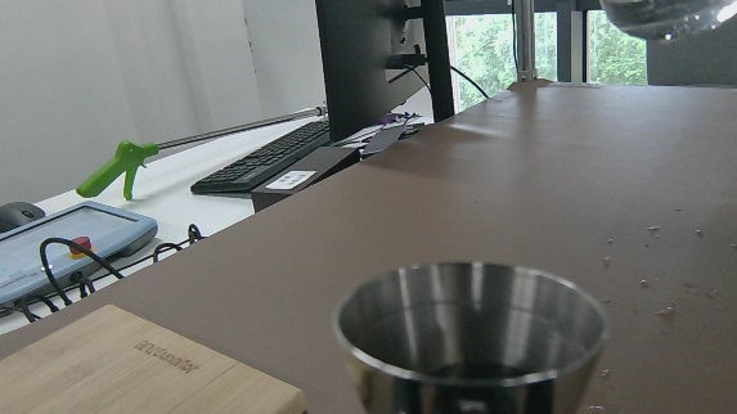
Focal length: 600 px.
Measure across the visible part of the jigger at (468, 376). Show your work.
True span ~ 4.1 cm
Edges: (354, 376), (591, 376)
Apparent span = 591 - 354 = 237 px
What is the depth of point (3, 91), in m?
2.22
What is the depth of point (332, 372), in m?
0.44
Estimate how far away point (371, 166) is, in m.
0.88
